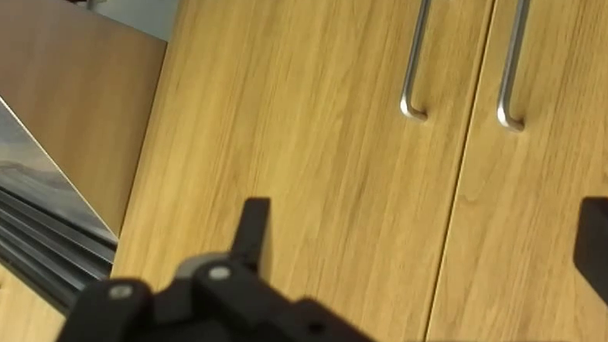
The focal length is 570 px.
<question>How far away from the viewer does pixel <602, 97> sit in millimetres? No need to be exact. Leave out the unit.</question>
<answer>355</answer>
<question>I want to know how far pixel <25, 295> is from pixel <449, 94>. I need it in millimetres. No need to be exact. Leave out the unit.</question>
<answer>766</answer>
<question>How far is it from pixel <338, 13> over to pixel <445, 152> in millimetres? No need to be exact. Leave out the unit.</question>
<answer>184</answer>
<question>How big is the depth gap between pixel <338, 13> and pixel <445, 152> in millimetres? No need to be exact. Leave out the unit.</question>
<answer>103</answer>
<question>Estimate depth: pixel <25, 295>. I need it in millimetres. No need to be exact. Leave out the unit.</question>
<answer>902</answer>
